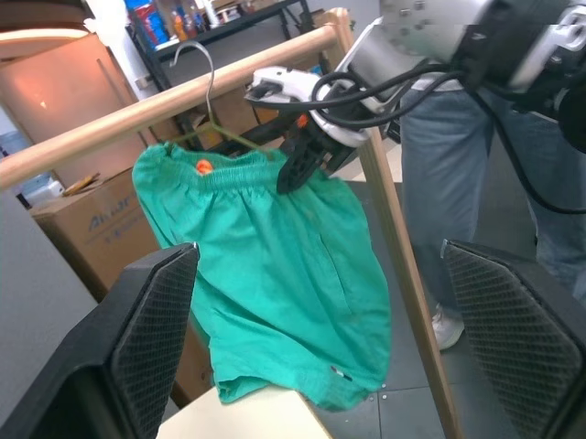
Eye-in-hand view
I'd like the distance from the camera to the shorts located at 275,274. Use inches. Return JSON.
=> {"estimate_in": 16.8}
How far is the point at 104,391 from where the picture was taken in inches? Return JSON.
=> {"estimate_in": 2.4}
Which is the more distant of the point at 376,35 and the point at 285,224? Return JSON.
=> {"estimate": "point at 285,224"}
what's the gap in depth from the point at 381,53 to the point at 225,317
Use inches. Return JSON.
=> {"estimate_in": 5.7}
